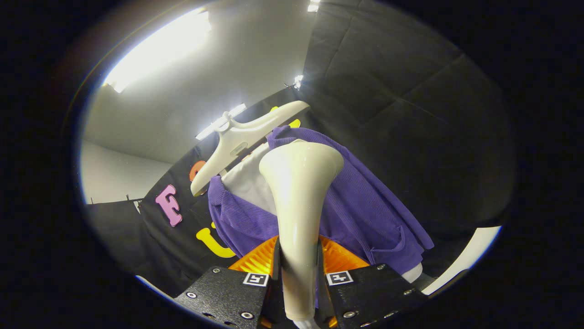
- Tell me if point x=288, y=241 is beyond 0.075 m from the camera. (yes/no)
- Yes
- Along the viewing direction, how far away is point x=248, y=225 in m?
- 0.226 m
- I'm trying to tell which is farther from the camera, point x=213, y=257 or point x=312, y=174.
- Point x=213, y=257
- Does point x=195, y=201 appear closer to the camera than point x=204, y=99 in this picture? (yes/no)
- Yes
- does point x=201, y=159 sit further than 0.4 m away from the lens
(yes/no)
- Yes
